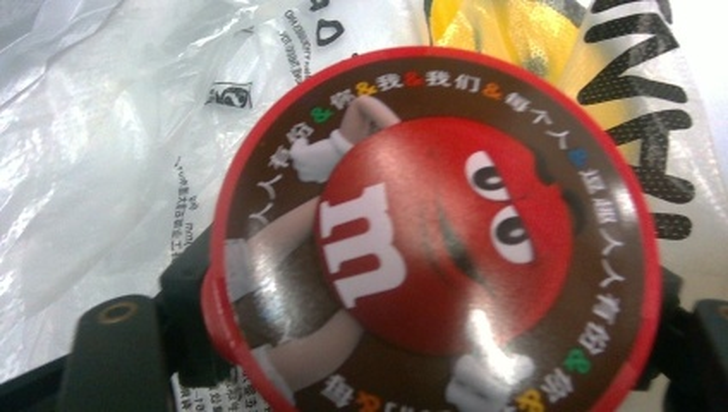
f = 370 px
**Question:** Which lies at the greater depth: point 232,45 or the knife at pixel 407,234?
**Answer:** Not in view.

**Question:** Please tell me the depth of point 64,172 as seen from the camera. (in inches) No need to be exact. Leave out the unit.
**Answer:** 3

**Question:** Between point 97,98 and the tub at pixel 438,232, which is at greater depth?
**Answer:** point 97,98

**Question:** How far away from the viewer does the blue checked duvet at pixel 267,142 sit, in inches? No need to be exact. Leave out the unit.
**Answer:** Not visible.

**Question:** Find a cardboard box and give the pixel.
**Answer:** Can't see any cardboard box.

